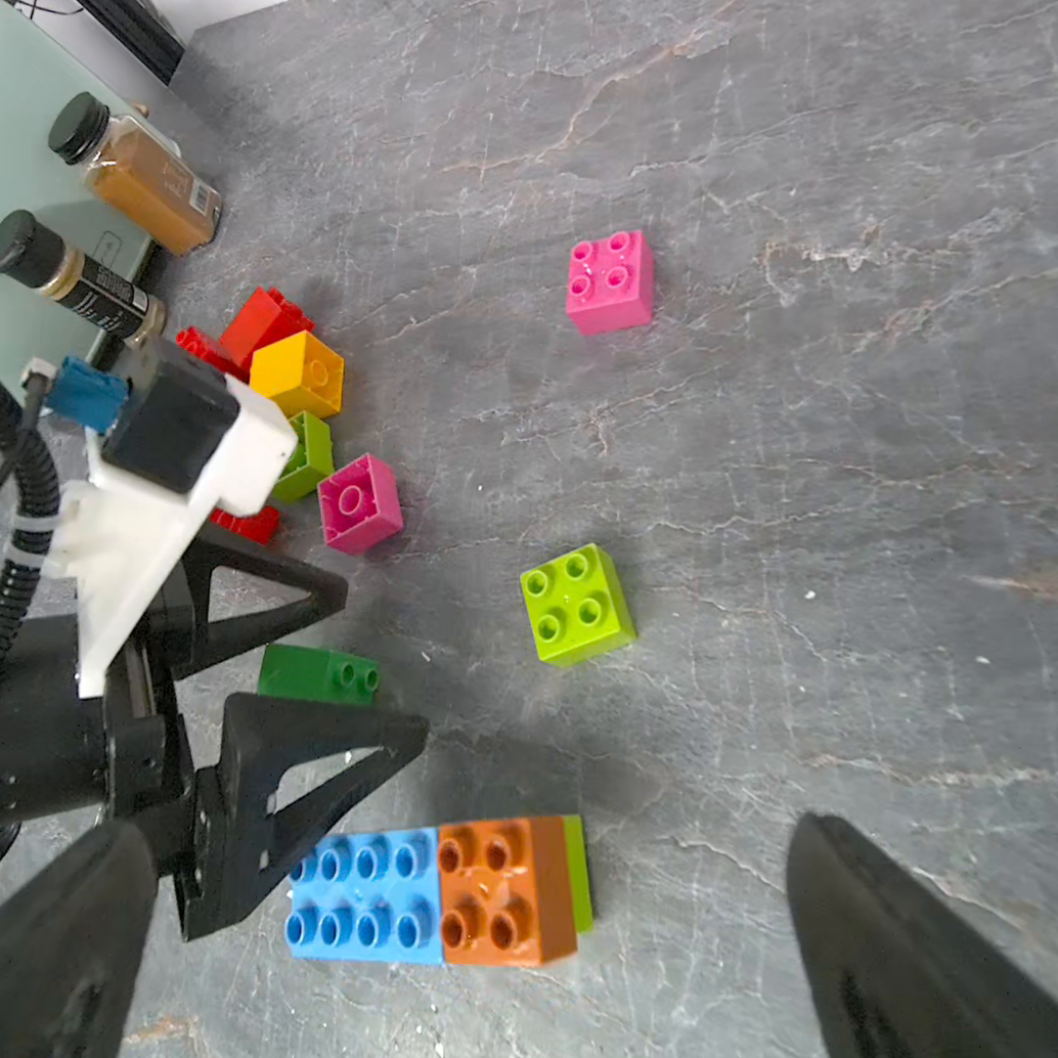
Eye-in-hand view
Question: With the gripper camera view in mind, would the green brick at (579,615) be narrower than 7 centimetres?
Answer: yes

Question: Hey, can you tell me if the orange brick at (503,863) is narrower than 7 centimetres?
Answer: yes

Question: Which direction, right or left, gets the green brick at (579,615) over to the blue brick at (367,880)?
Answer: left

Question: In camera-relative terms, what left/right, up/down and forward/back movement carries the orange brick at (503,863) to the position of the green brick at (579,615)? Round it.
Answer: right by 3 centimetres, up by 6 centimetres, forward by 4 centimetres

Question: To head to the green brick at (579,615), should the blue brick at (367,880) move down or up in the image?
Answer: up

